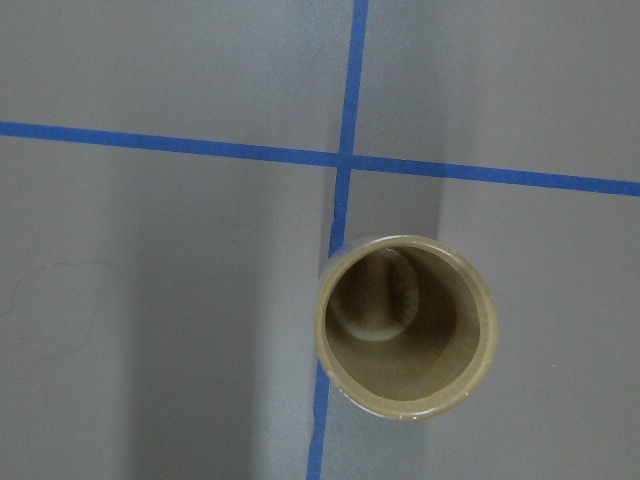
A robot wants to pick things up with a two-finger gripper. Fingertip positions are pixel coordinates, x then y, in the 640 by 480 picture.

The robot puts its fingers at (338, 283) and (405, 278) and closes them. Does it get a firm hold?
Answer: No

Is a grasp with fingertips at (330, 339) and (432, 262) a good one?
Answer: Yes

